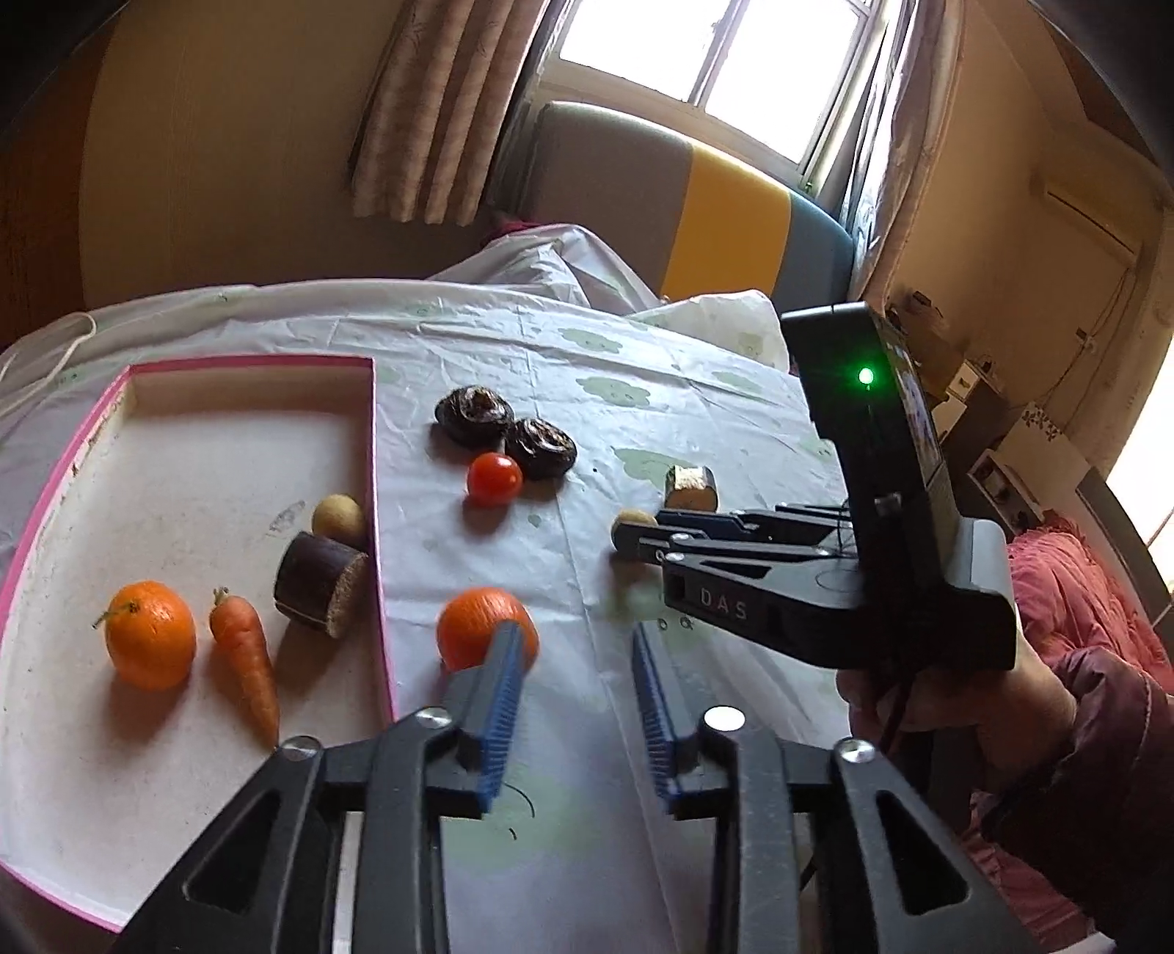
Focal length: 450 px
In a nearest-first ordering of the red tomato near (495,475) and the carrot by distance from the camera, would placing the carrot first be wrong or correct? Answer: correct
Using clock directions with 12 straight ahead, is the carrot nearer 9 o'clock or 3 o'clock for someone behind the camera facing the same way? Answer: 9 o'clock
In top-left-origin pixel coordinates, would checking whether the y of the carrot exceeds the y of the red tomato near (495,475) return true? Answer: yes
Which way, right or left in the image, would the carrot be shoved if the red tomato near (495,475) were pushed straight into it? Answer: left
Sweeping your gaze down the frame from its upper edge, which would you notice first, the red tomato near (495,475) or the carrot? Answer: the red tomato
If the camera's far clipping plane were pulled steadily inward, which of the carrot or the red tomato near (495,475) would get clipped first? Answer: the red tomato
